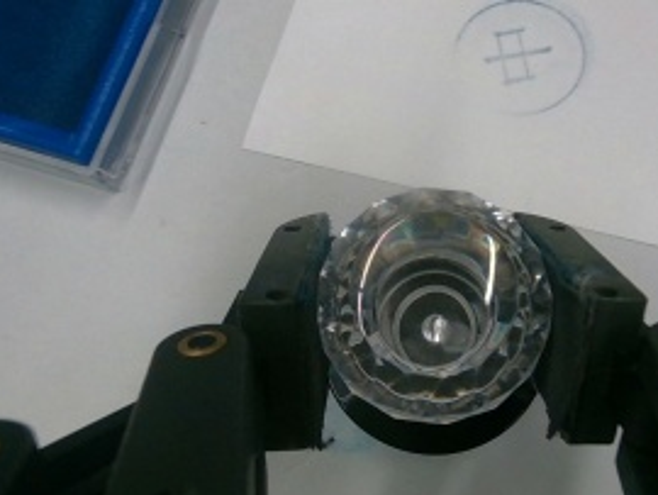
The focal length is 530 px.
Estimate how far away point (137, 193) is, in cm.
16.0
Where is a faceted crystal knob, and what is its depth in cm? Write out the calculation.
Location: (432, 313)
Opposite edges: (435, 191), (435, 423)
Span in the image = 423 − 191 = 232 px
Actual span ≈ 4.2 cm
Distance from the camera = focal length × actual span / span in the image = 530 × 4.2 / 232 = 9.6 cm
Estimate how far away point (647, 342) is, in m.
0.08
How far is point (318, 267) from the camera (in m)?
0.10
